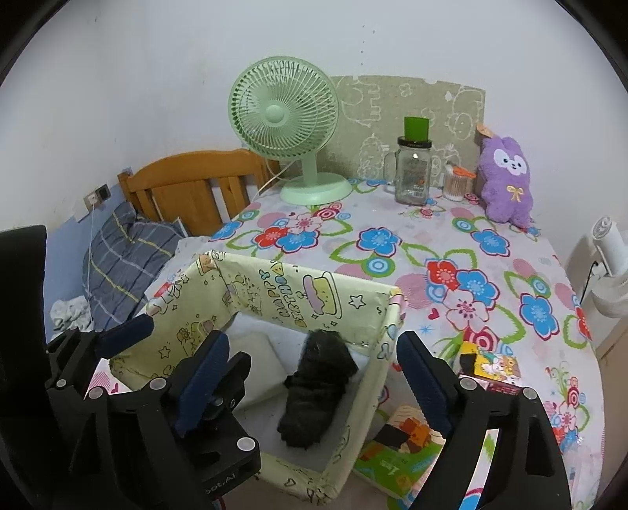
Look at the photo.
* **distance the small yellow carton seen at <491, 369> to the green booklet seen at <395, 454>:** 117 mm
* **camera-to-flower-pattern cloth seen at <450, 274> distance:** 310 mm
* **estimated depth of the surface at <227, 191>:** 776 mm
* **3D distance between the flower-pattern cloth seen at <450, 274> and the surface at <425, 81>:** 462 mm
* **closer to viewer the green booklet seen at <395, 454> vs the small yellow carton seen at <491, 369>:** The green booklet
